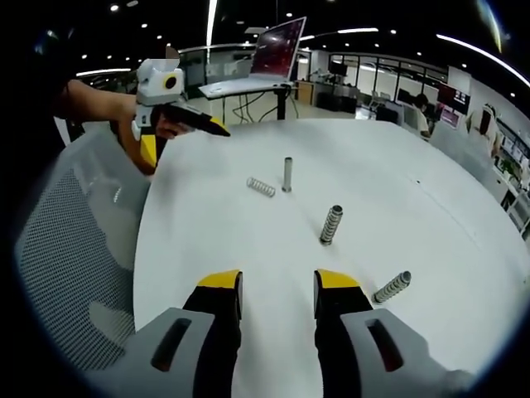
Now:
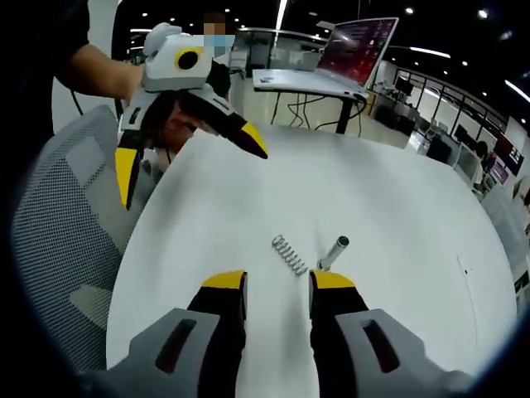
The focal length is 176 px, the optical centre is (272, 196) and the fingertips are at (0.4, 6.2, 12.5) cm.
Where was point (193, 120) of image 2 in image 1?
[173, 126]
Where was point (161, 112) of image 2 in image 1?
[154, 121]
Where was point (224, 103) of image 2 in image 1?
[195, 108]
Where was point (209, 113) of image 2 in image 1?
[186, 116]
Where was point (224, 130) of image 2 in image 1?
[198, 125]
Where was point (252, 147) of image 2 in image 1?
[220, 131]
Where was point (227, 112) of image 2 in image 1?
[198, 113]
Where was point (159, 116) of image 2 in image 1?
[153, 124]
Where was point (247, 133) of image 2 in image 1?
[214, 122]
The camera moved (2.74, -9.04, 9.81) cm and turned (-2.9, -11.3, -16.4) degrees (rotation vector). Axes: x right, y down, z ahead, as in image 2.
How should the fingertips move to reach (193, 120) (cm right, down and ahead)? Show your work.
Match in image 1: (173, 126)
Lens distortion: too large to triangulate
Depth by eye ≈ 20.4 cm
Right of the camera ≈ -10.7 cm
Down from the camera ≈ -10.2 cm
From the fingertips = (right, down, depth) − fingertips = (-10.7, -10.2, 20.4) − (0.4, 6.2, 12.5) = (-11.1, -16.4, 7.9) cm
Between the fingers? no
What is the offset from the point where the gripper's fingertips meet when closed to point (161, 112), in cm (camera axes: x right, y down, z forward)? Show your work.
Match in image 1: (154, 121)
Lens distortion: noticeable, but triangulation still works here
Corrected for the turn = (154, 121) rotated by (2.9, 11.3, 16.4) degrees = (221, 94)
Parallax in x = 221 − 161 = 60 px
Pixels from centre = 221 − 272 = -51 px
Depth = (focal length × move right − pixels from centre × move ahead) ÷ parallax = (176 × 2.74 − (-51) × 9.81) ÷ 60 = (482.24 − (-500.31)) ÷ 60 = 982.55 ÷ 60 = 16.4 cm
Right of the camera ≈ -13.4 cm
Down from the camera ≈ -10.2 cm
From the fingertips = (right, down, depth) − fingertips = (-13.4, -10.2, 16.4) − (0.4, 6.2, 12.5) = (-13.8, -16.4, 3.9) cm
Between the fingers? no
